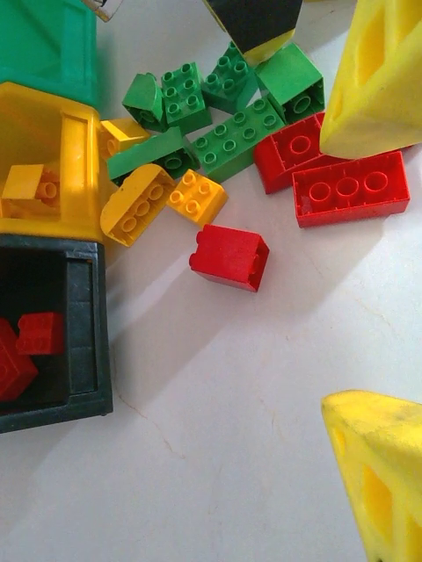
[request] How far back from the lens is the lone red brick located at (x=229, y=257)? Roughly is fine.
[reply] Estimated at 21 centimeters.
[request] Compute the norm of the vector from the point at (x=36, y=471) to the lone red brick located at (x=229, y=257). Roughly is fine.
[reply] Around 22 centimeters, point to point.
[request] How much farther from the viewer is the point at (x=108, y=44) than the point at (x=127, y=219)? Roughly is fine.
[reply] That's about 9 centimeters.
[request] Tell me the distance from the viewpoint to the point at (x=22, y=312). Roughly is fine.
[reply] Looks like 30 centimeters.
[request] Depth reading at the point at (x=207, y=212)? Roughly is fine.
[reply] Maybe 25 centimeters.
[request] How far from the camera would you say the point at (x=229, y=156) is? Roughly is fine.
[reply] I'd estimate 24 centimeters.
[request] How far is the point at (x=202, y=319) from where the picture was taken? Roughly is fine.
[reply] Roughly 24 centimeters.
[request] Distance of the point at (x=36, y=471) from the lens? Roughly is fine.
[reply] 26 centimeters from the camera.
